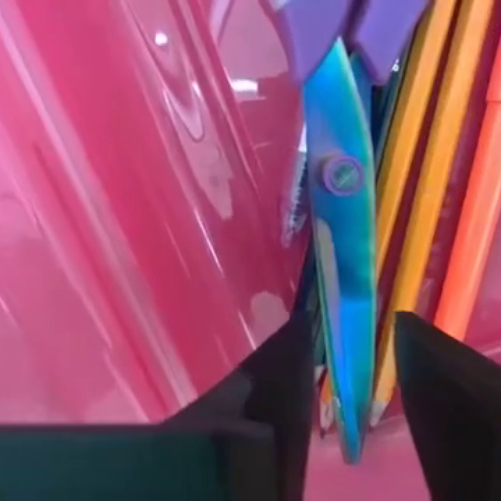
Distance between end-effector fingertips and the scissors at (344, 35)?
6.6 centimetres

